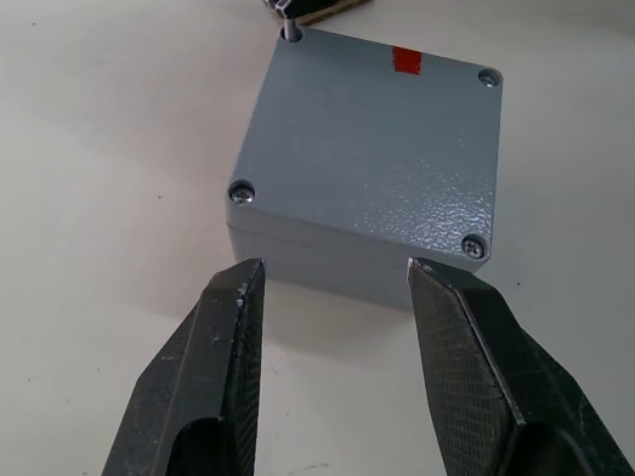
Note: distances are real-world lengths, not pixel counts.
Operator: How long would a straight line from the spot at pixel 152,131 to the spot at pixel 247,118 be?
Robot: 3.8 cm
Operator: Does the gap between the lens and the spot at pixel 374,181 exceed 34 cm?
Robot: no
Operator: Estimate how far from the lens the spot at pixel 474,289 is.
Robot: 7.8 cm
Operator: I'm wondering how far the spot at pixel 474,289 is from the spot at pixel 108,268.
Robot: 12.9 cm
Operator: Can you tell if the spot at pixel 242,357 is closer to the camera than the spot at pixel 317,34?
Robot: yes
